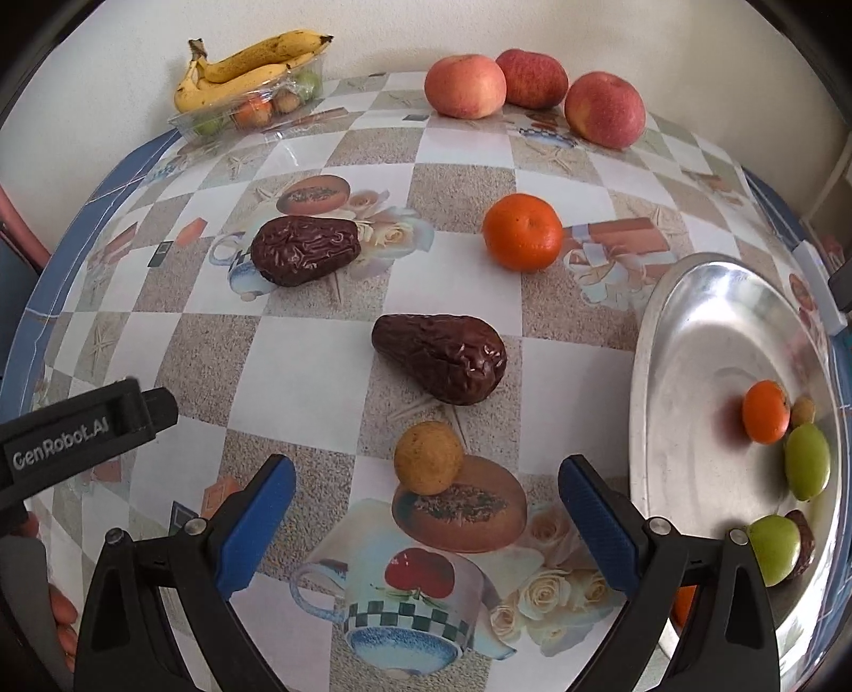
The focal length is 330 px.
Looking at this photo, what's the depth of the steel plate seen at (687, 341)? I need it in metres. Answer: It's 0.137 m away.
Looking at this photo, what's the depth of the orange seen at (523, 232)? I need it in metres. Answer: It's 0.132 m away.
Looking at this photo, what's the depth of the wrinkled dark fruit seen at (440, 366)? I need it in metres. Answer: It's 0.114 m away.
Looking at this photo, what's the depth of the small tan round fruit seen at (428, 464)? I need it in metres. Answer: It's 0.104 m away.
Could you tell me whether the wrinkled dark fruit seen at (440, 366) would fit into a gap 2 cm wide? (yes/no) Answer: No
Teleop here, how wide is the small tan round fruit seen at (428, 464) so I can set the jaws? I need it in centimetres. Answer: Roughly 2.5 cm.
